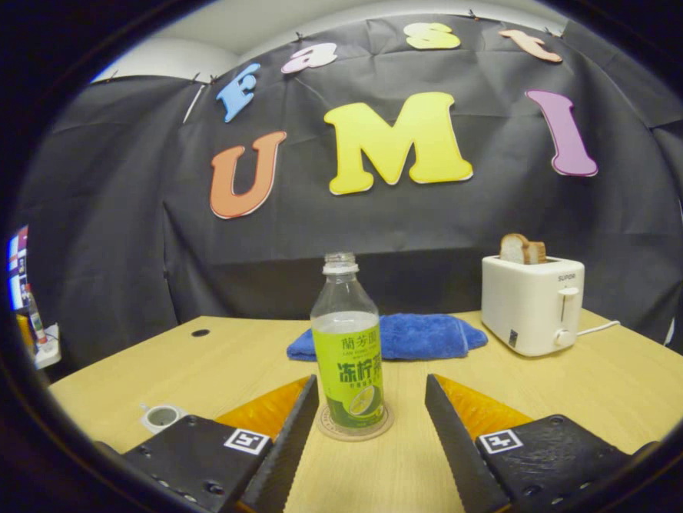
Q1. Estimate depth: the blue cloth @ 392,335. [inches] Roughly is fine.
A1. Roughly 16in

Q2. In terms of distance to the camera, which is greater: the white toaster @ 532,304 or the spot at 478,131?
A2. The spot at 478,131

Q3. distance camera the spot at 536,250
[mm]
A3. Roughly 329mm

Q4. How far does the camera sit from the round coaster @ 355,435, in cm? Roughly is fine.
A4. Roughly 20cm

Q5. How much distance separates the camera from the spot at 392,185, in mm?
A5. Roughly 572mm

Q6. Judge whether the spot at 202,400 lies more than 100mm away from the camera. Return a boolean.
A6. True

